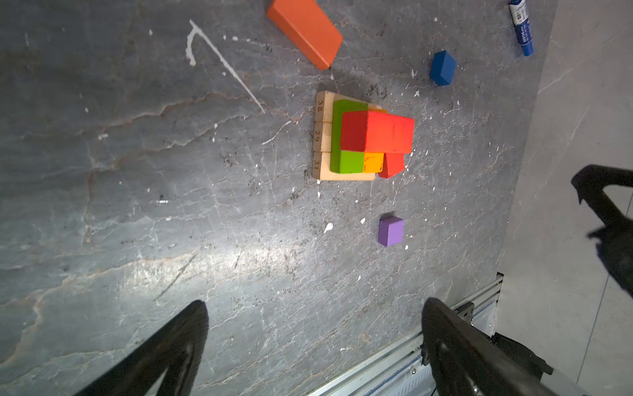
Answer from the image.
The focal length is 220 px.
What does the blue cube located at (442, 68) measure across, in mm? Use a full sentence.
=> The breadth of the blue cube located at (442, 68) is about 34 mm.
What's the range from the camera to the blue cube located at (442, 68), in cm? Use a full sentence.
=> The camera sees the blue cube located at (442, 68) at a depth of 28.4 cm.
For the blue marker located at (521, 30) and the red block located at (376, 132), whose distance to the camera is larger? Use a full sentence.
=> Comparing the red block located at (376, 132) and the blue marker located at (521, 30), the more distant object is the blue marker.
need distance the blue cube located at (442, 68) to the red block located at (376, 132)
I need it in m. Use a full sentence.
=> A straight line from the blue cube located at (442, 68) to the red block located at (376, 132) would be 0.190 m long.
